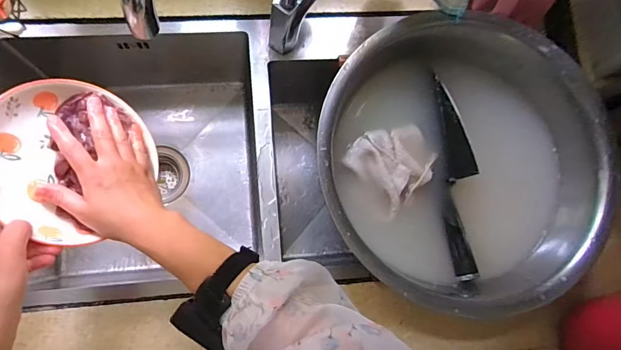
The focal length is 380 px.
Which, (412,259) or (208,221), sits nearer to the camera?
(412,259)

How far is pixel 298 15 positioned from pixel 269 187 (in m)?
0.237

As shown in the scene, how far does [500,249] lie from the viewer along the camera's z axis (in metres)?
0.591

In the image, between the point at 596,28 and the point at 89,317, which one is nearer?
the point at 89,317

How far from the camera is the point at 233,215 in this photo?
2.327 feet

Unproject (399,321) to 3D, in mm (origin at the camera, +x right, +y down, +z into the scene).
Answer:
(121, 202, 536)

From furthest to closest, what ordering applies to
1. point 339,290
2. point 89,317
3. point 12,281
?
point 89,317
point 339,290
point 12,281

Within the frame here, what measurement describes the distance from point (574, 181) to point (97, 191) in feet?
1.920

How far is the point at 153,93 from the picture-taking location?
0.735 m

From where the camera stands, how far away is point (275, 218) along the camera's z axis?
1.762 feet

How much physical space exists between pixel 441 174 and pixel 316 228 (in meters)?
0.270

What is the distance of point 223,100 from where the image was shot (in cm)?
74.2

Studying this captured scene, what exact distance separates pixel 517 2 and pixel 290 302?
0.467 metres

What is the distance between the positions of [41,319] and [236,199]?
35.0cm

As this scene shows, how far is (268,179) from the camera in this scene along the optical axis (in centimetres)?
54.6

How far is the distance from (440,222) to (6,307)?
0.481 meters

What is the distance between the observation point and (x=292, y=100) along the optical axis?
754 mm

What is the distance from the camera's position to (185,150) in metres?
0.722

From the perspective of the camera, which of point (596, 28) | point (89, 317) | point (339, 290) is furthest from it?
point (596, 28)

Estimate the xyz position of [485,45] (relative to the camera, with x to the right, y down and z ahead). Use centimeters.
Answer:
(23.5, -17.5, 53.8)

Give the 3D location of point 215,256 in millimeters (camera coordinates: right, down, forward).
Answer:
(-95, 81, 376)

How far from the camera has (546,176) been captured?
56.8cm
